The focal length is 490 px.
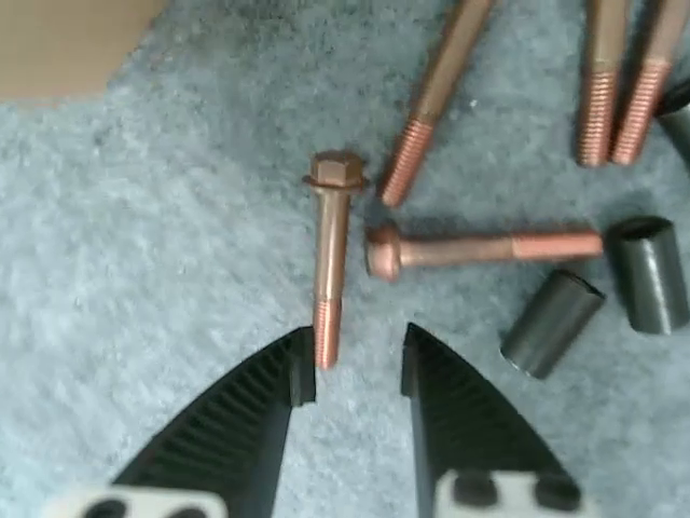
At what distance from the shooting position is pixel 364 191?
0.158m

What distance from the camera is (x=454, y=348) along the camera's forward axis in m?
0.176

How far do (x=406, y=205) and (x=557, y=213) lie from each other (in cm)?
4.9

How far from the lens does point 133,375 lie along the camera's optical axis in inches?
7.21

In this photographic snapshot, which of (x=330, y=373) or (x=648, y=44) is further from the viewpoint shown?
(x=330, y=373)

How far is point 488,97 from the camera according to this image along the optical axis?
0.148 metres

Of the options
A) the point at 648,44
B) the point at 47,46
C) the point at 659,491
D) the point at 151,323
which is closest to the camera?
the point at 47,46

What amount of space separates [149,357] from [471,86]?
0.476 feet

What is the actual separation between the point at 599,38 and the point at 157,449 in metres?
0.147

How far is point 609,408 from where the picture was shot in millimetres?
184

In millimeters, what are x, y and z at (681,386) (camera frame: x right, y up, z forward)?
(125, -47, 180)

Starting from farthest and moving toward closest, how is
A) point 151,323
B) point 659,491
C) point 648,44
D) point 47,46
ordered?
point 659,491 > point 151,323 > point 648,44 > point 47,46

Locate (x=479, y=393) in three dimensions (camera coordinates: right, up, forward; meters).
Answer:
(0.029, -0.028, 0.104)

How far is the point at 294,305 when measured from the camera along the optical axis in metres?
0.172

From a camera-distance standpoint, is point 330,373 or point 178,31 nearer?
point 178,31

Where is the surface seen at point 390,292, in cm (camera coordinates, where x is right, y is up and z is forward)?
(1.6, -1.2, 16.9)

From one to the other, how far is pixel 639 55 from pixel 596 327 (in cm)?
8.9

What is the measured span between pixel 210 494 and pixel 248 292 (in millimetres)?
97

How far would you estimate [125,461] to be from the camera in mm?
197

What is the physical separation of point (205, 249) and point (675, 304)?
0.499 ft

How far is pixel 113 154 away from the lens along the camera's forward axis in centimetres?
15.6

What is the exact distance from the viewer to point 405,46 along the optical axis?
0.144 metres

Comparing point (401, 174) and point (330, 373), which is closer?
point (401, 174)
